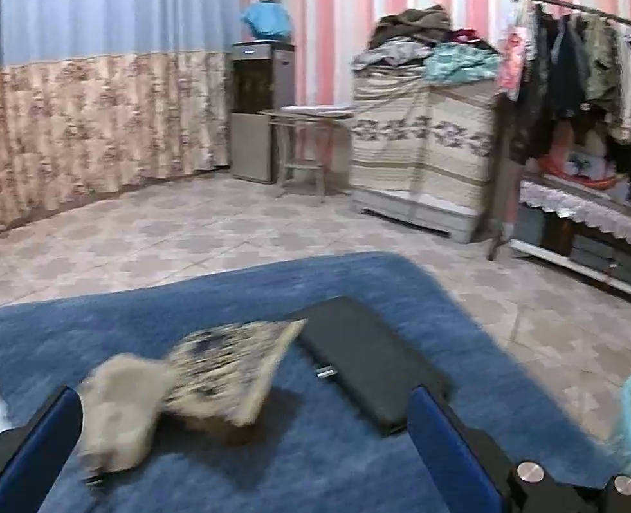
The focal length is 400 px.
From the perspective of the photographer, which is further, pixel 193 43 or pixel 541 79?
pixel 193 43

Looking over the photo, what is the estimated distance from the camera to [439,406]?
9.8 cm

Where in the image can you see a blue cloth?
[307,512]

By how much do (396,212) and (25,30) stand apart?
93.36 inches

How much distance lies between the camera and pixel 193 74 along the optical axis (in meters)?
2.589

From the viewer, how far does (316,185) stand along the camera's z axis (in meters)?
2.729

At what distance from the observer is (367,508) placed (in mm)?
214

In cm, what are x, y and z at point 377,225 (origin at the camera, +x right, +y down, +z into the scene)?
(34.9, -17.2, 219.6)

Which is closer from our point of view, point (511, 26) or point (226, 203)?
point (511, 26)

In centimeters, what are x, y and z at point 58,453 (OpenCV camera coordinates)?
(-6.3, 5.0, 7.5)

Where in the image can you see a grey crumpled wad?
(123,416)

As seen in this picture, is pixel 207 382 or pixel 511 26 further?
pixel 511 26

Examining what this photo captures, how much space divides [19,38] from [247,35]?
1.684 meters

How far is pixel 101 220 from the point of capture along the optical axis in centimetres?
204.1

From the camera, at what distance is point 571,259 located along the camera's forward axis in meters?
1.771

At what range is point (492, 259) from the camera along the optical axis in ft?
6.229

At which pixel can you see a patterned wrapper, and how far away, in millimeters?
(236, 364), 249 millimeters

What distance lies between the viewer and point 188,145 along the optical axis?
2.779m

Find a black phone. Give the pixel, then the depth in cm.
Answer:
(371,364), 32.3 cm

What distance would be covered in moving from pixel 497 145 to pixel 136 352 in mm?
2087

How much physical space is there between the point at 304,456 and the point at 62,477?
171mm
